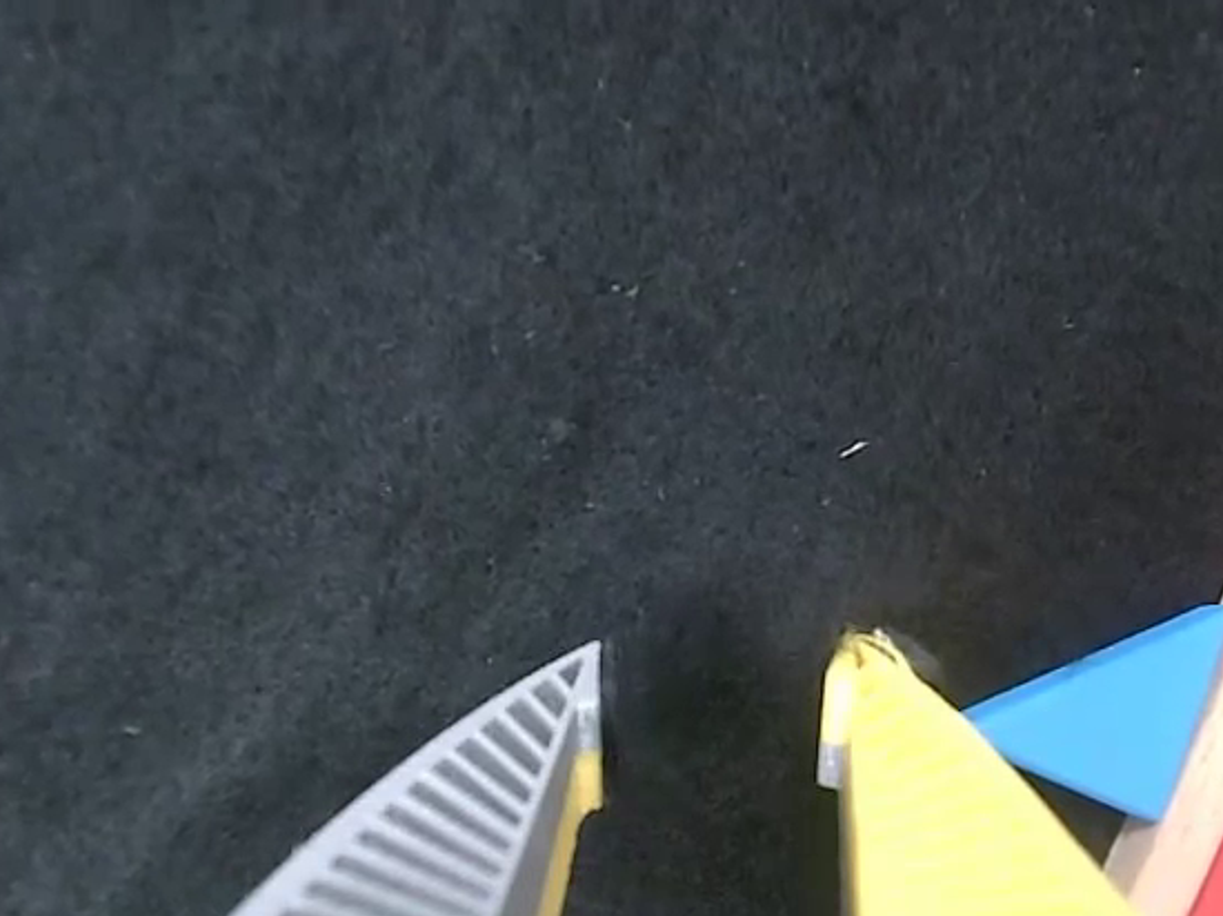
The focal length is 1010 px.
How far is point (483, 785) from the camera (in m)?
0.102
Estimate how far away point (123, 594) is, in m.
0.140
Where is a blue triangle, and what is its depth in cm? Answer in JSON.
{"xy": [1104, 710], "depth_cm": 14.6}
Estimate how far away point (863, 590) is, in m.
0.149
